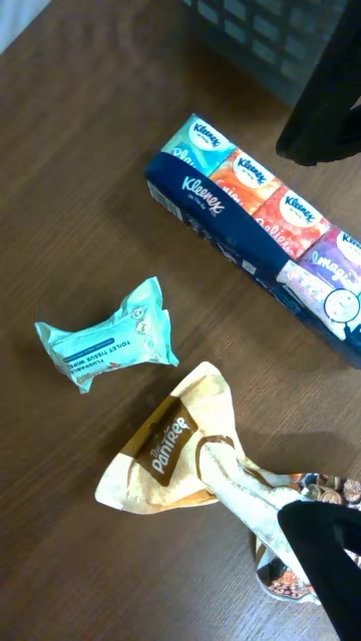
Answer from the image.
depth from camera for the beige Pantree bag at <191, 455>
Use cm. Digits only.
26.3

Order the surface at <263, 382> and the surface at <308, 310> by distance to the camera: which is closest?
surface at <308, 310>

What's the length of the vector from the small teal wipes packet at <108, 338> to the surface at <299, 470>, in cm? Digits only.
21.1

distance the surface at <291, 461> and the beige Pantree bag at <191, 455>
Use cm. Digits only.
10.3

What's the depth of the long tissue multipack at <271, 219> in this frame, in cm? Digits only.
27.4

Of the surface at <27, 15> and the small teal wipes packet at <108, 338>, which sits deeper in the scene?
surface at <27, 15>

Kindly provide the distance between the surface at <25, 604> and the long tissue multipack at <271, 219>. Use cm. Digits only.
41.8

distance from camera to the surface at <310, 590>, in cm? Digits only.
26.2

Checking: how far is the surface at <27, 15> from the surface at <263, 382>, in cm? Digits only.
51.2

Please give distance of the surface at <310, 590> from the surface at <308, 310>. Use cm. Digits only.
22.8

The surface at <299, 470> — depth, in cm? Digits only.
29.8

